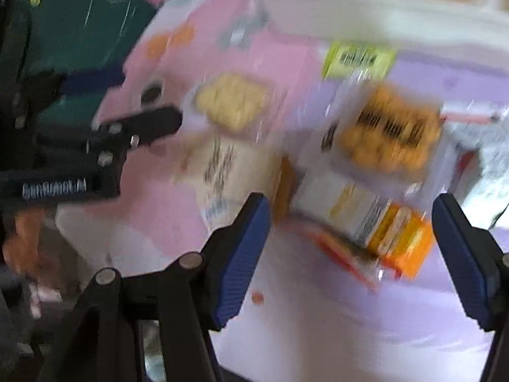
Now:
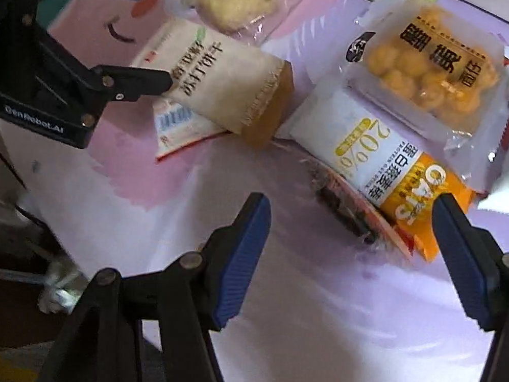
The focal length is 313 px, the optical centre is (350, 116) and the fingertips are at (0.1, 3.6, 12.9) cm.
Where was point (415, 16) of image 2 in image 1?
[365, 104]
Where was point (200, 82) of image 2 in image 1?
[227, 180]
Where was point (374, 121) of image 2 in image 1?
[353, 187]
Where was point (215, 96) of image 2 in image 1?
[239, 188]
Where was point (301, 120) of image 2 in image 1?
[303, 197]
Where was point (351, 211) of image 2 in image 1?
[348, 254]
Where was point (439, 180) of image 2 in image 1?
[406, 220]
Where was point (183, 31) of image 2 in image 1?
[202, 141]
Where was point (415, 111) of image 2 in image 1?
[380, 174]
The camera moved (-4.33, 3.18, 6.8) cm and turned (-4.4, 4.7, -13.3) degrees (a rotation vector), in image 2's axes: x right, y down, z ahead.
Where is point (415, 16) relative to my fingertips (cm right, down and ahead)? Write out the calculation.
Match in image 1: (365, 104)
Lens distortion: small
Without the rotation = (365, 104) rotated by (4.4, -4.7, 13.3) degrees = (345, 81)
Shift in x = 345 - 415 = -70 px
Pixels from centre = 345 - 350 = -5 px
Depth = (focal length · move right - pixels from centre · move ahead) / shift = (313 · (-4.33) - (-5) · 6.8) / (-70) = (-1355.29 - (-34)) / (-70) = -1321.29 / (-70) = 18.9 cm
Right of the camera ≈ 4.1 cm
Down from the camera ≈ -6.4 cm
Offset = (right, down, depth) - fingertips = (4.1, -6.4, 18.9) - (0.1, 3.6, 12.9) = (4.0, -10.0, 6.0) cm
Is that point where the fingertips would close? no
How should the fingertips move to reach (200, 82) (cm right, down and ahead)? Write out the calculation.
Match in image 1: (227, 180)
Lens distortion: too large to triangulate
Depth ≈ 18.7 cm
Right of the camera ≈ -9.8 cm
Down from the camera ≈ -2.2 cm
Offset = (right, down, depth) - fingertips = (-9.8, -2.2, 18.7) - (0.1, 3.6, 12.9) = (-9.9, -5.8, 5.8) cm
Is that point where the fingertips would close? no
